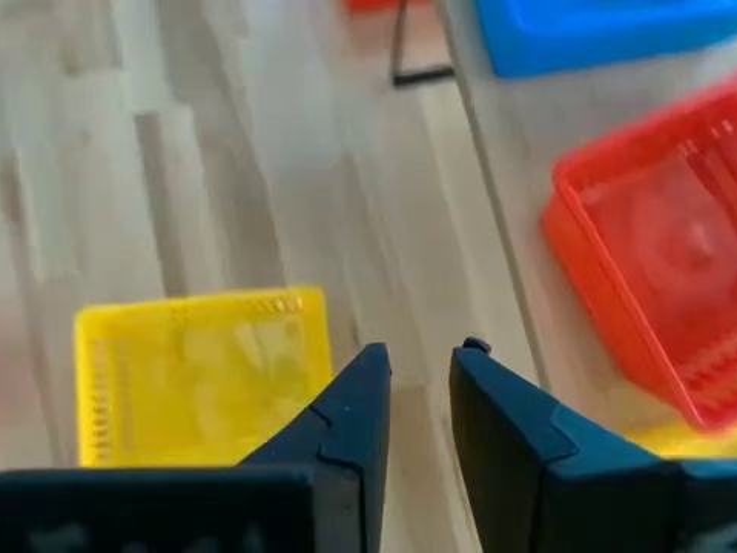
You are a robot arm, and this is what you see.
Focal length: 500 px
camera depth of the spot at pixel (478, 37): 25.6 centimeters
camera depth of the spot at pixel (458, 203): 39.7 centimeters
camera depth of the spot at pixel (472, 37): 25.6 centimeters
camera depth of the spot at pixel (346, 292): 37.8 centimeters
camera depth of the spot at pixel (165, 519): 3.5 centimeters
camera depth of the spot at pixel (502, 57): 24.2 centimeters
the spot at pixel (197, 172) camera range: 38.0 centimeters
